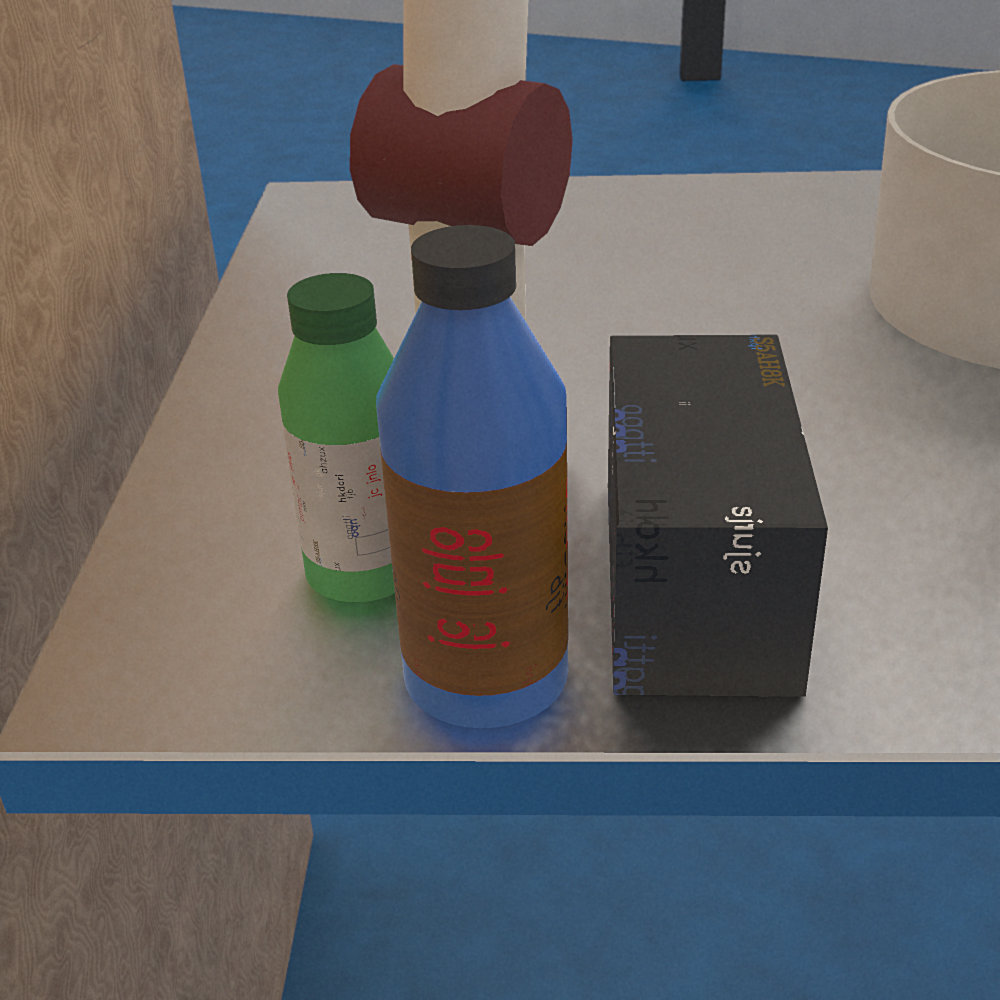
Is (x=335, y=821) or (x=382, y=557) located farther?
(x=335, y=821)

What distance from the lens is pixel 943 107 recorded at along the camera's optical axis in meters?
0.707

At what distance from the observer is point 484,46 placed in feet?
1.496

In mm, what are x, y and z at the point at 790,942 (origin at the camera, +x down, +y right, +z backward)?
(383, 251, -1136)

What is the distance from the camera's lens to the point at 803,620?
17.04 inches

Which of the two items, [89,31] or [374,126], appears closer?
[374,126]

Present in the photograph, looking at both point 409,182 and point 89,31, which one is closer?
point 409,182

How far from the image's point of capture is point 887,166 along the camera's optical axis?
25.79 inches

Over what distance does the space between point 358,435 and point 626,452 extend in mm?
94

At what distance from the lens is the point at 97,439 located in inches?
26.85

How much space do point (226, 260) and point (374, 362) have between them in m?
1.983

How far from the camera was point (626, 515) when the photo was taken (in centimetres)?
41.9

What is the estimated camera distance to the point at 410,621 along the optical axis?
1.423ft

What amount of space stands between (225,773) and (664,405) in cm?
20.0

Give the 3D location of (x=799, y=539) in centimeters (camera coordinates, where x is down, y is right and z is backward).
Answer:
(1.2, 9.4, -41.4)

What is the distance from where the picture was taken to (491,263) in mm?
367

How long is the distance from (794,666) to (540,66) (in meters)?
3.018
